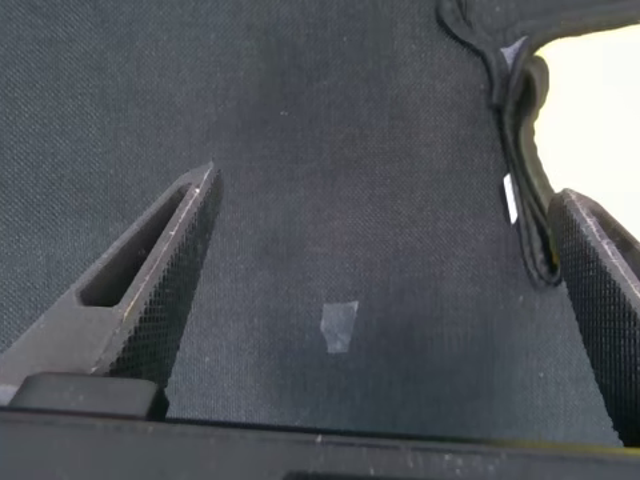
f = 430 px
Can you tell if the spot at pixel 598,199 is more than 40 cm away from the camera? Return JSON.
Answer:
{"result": false}
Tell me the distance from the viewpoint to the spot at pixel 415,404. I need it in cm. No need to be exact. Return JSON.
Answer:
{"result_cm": 22}
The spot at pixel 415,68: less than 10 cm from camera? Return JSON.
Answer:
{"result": false}
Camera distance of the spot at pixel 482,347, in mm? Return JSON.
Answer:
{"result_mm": 227}
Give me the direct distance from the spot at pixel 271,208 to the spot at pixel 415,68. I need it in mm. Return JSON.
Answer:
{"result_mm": 108}
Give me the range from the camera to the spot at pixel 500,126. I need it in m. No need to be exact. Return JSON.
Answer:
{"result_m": 0.23}
